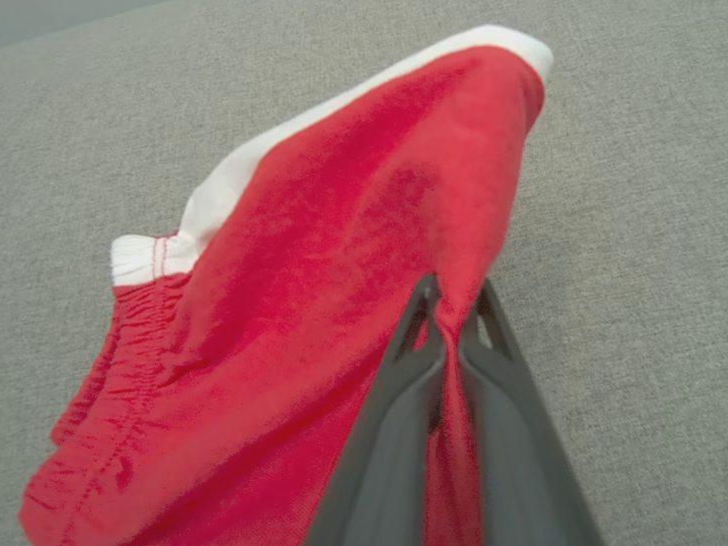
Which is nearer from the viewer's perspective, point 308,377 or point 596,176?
point 308,377

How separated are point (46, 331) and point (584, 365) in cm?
22.4

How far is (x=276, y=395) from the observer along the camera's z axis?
127 mm

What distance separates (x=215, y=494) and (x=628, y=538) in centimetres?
12.4

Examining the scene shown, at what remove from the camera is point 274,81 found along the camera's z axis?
279 millimetres

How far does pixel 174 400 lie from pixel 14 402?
111 millimetres

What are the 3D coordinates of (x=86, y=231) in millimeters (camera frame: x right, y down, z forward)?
(-133, -21, 254)

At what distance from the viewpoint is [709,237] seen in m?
0.179

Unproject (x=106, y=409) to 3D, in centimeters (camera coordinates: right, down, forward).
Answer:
(-7.8, 4.2, 16.3)

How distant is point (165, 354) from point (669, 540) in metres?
0.167

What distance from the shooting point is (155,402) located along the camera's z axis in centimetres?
15.6

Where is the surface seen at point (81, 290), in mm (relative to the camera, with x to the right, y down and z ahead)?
(-125, 8, 237)

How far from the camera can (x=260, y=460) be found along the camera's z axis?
128 millimetres

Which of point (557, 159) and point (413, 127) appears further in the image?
point (557, 159)

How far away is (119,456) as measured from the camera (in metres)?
0.151

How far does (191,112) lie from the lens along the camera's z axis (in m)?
0.282

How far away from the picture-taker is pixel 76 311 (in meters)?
0.232

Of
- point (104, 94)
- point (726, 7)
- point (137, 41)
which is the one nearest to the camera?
point (726, 7)

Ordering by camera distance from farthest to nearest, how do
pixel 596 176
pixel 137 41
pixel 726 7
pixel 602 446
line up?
pixel 137 41 → pixel 726 7 → pixel 596 176 → pixel 602 446

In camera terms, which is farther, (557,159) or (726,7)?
(726,7)

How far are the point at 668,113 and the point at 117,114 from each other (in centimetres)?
29.7

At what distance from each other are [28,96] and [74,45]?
0.062m

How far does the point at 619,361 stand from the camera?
6.55 inches
